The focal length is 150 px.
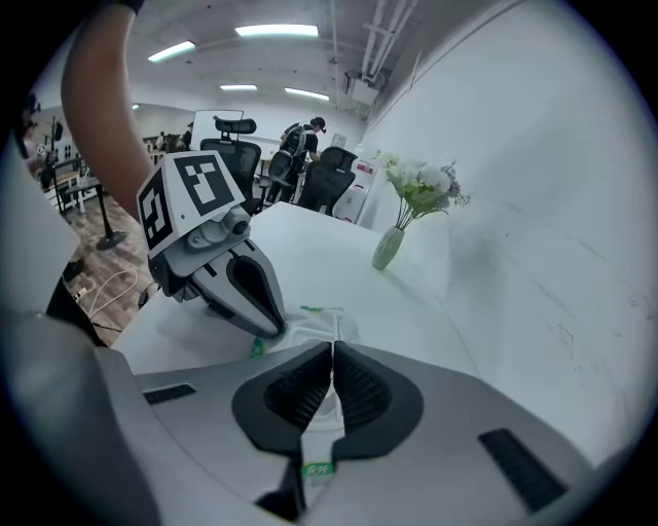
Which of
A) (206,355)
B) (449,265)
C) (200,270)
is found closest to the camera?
(200,270)

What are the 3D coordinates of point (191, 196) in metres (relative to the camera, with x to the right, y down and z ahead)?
(-0.111, -0.056, 0.094)

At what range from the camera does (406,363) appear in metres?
0.07

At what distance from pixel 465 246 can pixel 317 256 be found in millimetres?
427

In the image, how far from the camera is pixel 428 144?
0.67m

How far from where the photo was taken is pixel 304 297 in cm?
27.6

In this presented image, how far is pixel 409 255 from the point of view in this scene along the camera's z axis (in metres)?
0.63

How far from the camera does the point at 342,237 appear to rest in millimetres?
565

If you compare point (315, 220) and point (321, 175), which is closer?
point (315, 220)

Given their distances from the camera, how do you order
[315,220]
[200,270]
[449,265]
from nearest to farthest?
[200,270], [449,265], [315,220]

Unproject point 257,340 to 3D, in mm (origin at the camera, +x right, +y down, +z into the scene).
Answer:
(-80, 83, 154)

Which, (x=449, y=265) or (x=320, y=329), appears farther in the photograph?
(x=449, y=265)

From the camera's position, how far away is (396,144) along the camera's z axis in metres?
1.21

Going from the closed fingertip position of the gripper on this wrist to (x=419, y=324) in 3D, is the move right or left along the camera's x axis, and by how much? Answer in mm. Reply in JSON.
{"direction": "right", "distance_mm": 205}

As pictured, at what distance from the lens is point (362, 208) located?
1.87m

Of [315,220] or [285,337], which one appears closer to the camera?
[285,337]

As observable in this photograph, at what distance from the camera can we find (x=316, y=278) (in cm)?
32.9

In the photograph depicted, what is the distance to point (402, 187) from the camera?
28.0cm

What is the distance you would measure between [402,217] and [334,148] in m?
1.15

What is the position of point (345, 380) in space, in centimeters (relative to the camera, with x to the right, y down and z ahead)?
(1.0, 7.4, 8.6)

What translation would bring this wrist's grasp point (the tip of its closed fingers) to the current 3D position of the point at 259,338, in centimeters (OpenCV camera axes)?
(-7.2, 2.8, 5.0)

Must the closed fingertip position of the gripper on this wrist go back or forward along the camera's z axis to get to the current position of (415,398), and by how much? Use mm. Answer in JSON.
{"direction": "back", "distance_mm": 65}

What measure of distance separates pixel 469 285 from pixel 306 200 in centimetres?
145.3

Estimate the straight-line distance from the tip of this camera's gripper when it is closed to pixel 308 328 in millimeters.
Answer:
72

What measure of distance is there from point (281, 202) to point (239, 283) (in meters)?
0.65

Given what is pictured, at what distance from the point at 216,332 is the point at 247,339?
44mm

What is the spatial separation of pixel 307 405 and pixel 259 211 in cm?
184.1
